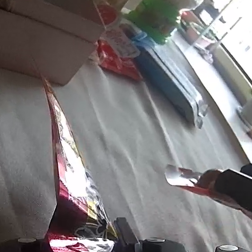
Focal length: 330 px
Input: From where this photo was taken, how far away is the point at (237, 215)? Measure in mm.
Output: Somewhere near 344 millimeters.
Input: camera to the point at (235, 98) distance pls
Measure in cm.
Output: That's 308 centimeters.
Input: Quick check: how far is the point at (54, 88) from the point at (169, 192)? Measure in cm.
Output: I get 13 centimeters.
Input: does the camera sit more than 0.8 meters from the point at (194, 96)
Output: No.
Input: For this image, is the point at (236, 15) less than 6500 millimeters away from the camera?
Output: Yes.
